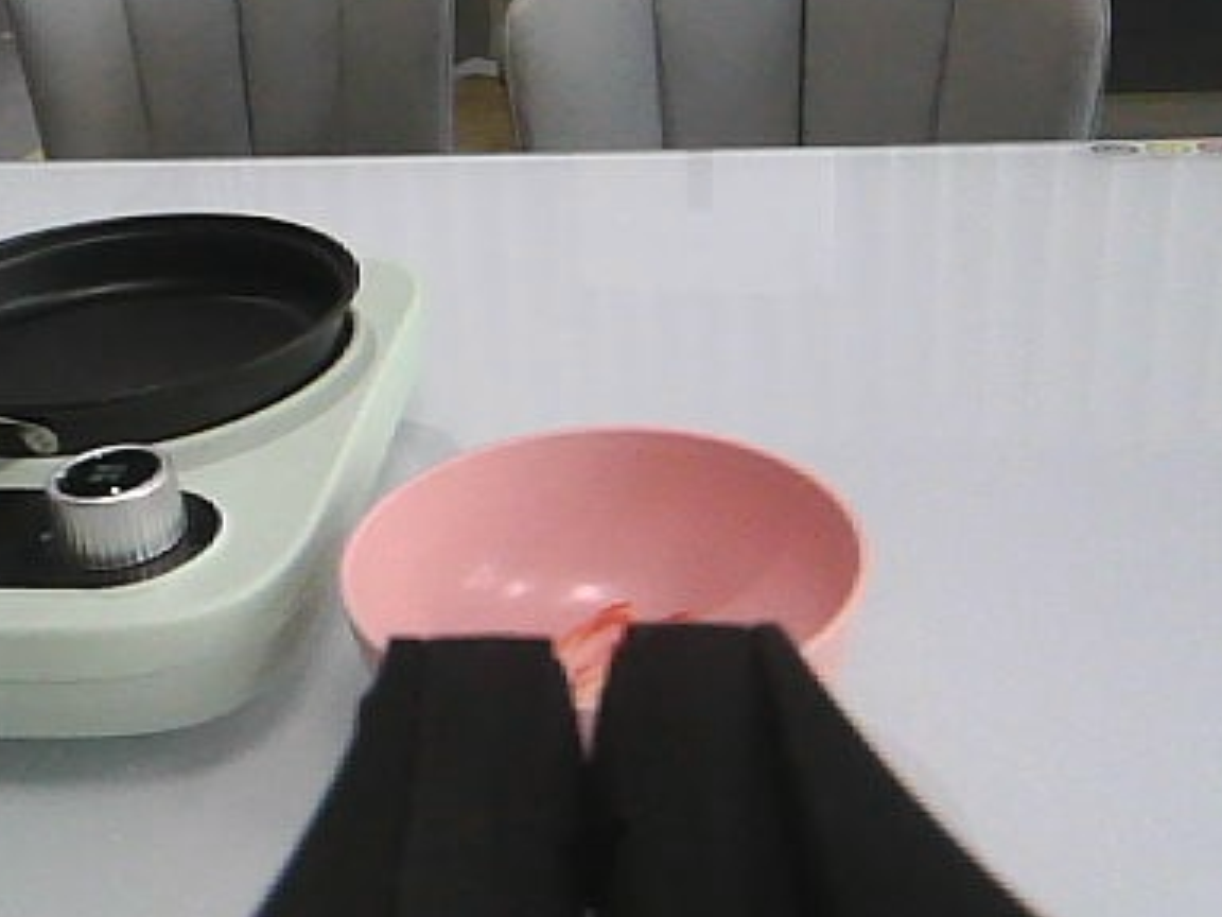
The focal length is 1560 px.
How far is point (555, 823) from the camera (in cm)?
9.1
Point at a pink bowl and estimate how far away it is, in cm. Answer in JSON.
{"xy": [536, 533], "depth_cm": 44.3}
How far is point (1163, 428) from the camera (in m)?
0.570
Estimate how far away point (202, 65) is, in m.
1.812
